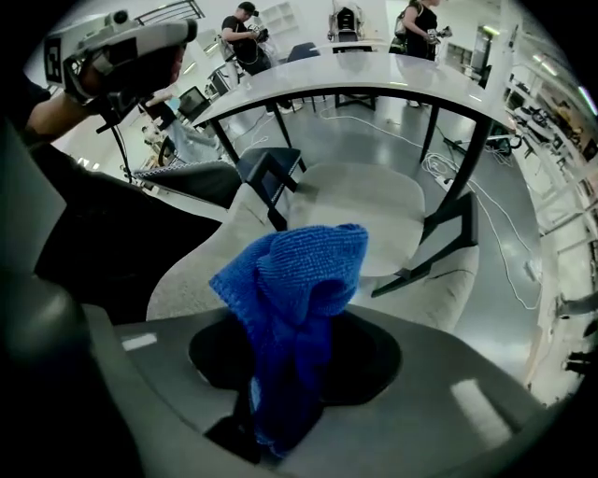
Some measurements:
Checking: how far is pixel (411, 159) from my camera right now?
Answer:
Roughly 840 mm
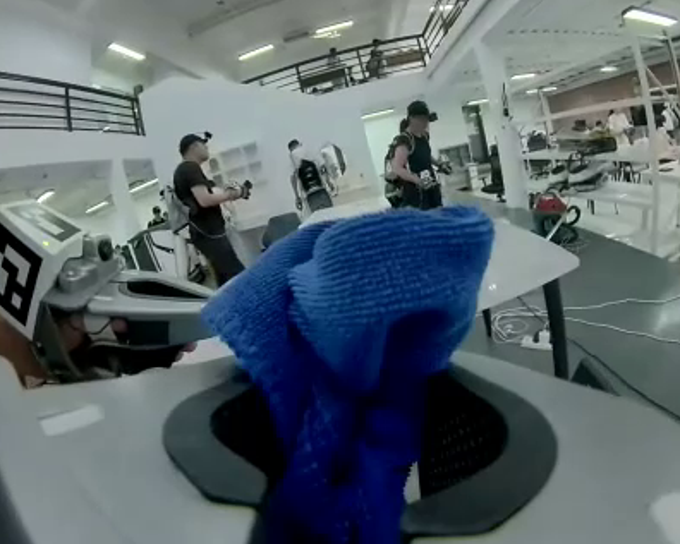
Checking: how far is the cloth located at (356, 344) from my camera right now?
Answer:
Roughly 74 mm
